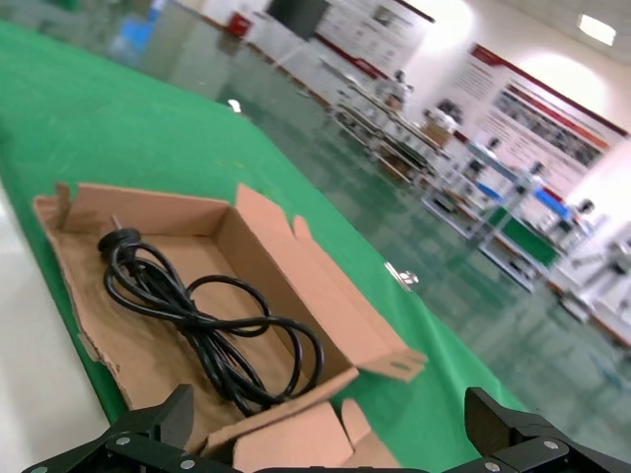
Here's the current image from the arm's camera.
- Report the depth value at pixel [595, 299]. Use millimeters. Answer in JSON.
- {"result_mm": 4577}
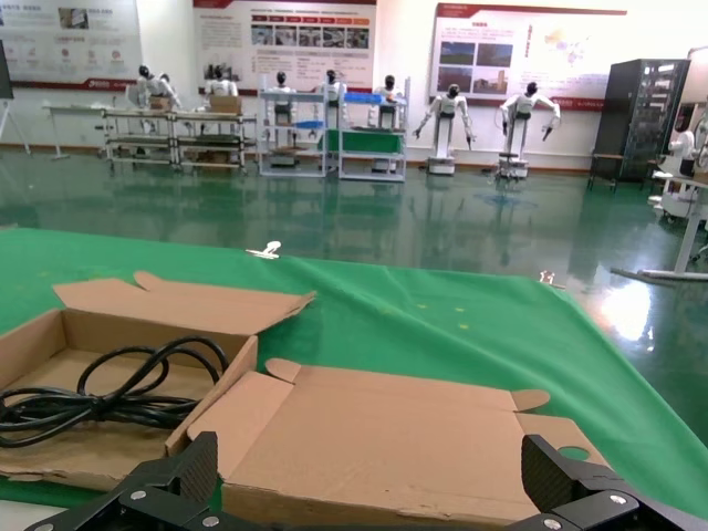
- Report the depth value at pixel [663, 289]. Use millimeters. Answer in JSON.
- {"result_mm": 2730}
